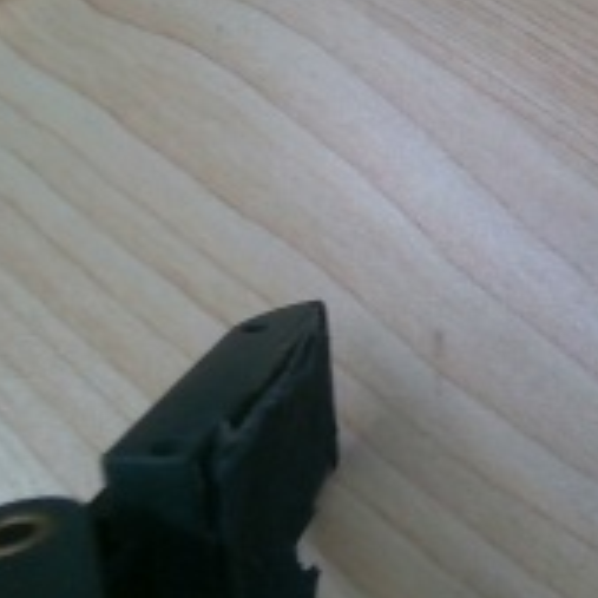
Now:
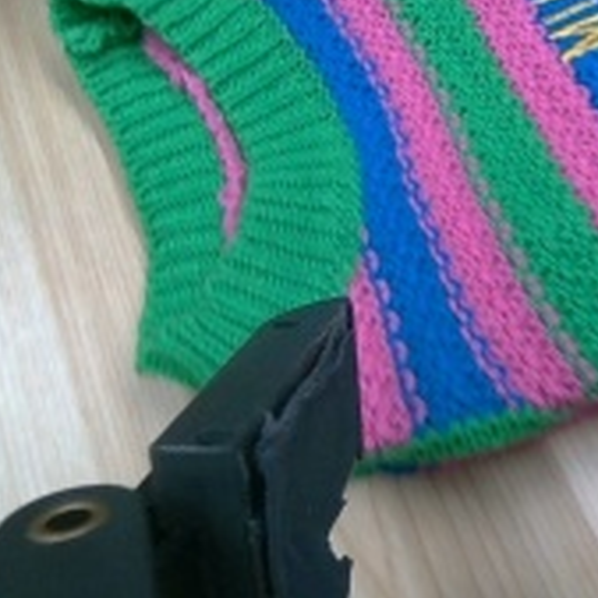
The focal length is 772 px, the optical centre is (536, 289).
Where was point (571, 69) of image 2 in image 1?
out of view
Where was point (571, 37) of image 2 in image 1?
out of view
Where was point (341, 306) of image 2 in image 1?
on the gripper
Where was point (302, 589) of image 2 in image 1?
on the gripper
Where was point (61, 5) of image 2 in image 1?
out of view
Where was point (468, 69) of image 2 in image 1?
out of view
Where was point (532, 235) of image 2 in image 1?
out of view
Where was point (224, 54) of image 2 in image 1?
out of view
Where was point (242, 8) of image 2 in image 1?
out of view
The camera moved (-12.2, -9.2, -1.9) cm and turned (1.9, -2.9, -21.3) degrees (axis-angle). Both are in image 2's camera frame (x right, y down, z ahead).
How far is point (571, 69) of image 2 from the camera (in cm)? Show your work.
Match in image 1: out of view, so can't triangulate
Depth: about 16.4 cm
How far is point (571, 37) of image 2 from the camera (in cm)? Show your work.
Match in image 1: out of view, so can't triangulate
Depth: about 16.8 cm
